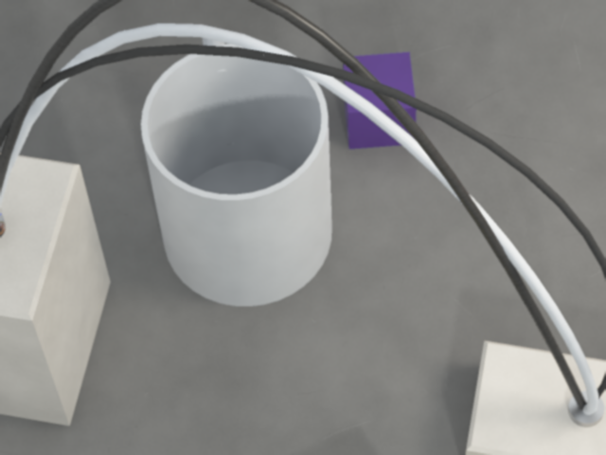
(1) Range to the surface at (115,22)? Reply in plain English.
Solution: The camera sees the surface at (115,22) at a depth of 1049 millimeters.
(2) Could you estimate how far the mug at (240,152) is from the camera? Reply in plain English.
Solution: The range from the camera to the mug at (240,152) is 986 millimeters.
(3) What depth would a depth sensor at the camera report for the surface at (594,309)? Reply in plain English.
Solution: The camera is separated from the surface at (594,309) by 947 millimeters.
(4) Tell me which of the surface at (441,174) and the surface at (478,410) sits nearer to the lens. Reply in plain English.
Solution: Between the surface at (478,410) and the surface at (441,174), the nearer to the camera turns out to be the surface at (441,174).
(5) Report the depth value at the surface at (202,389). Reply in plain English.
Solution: From the lens, the surface at (202,389) is about 931 millimeters away.
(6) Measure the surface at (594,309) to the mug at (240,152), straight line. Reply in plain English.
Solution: The real-world distance between the surface at (594,309) and the mug at (240,152) is approximately 208 millimeters.
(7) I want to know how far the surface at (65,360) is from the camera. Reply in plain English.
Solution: In camera coordinates, the surface at (65,360) has a depth of 892 millimeters.
